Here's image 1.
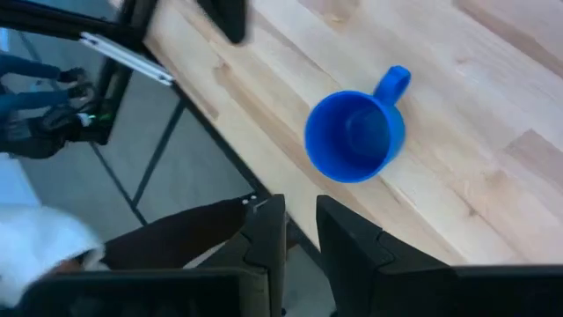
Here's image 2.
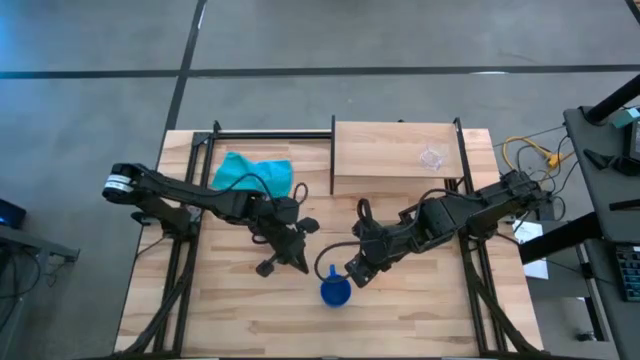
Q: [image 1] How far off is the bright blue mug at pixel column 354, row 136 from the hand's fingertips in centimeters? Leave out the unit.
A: 26.2
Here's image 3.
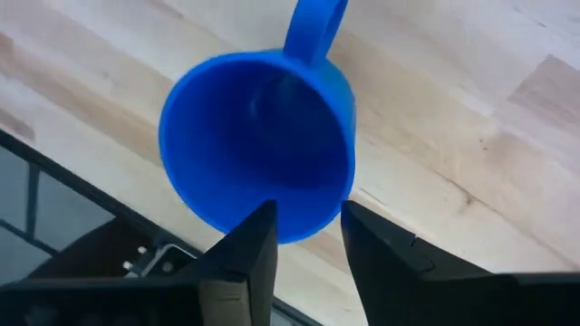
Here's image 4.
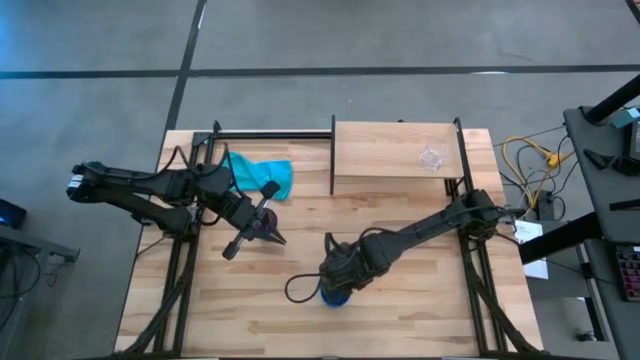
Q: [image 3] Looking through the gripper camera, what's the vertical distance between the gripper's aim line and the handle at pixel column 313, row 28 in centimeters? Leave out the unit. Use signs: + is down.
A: -6.4
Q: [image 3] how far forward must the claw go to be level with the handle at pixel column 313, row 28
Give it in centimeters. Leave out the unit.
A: 2.7
